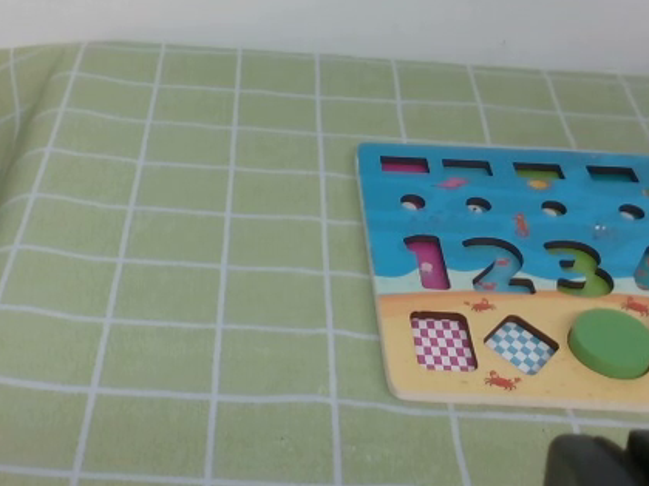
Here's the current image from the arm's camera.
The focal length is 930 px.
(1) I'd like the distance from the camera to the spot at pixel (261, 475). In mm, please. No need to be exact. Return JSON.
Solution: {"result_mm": 370}
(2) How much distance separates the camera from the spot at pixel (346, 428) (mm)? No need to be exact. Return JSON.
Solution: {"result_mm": 398}
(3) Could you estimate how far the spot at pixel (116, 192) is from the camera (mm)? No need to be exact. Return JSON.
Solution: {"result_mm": 496}
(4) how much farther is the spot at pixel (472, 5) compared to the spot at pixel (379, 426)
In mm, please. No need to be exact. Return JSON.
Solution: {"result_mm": 245}
